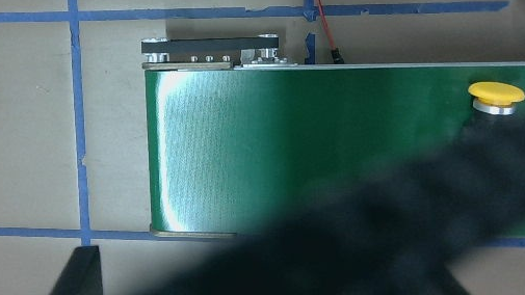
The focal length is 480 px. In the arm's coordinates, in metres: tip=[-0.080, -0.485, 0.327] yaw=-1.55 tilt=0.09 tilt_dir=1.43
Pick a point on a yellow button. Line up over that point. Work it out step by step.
Yellow button: at (492, 94)
Going straight down, the gripper lands at: (248, 115)
Gap right in the picture ~ 0.196 m
Gap up in the picture ~ 0.018 m
Picture right, in the arm's axes = (cos(yaw), sin(yaw)) = (cos(-1.55), sin(-1.55)) = (0.021, -1.000)
Picture up, in the arm's axes = (-sin(yaw), cos(yaw)) = (1.000, 0.021)
Move = gap right * picture right + gap up * picture up = 0.196 * (0.021, -1.000) + 0.018 * (1.000, 0.021) = (0.022, -0.196) m
New position = tip + move = (-0.080, -0.485) + (0.022, -0.196) = (-0.058, -0.681) m
Length of the move = sqrt(0.022**2 + (-0.196)**2) = 0.197 m
Lined up already (within 0.02 m)? 0.197 >= 0.02, so no
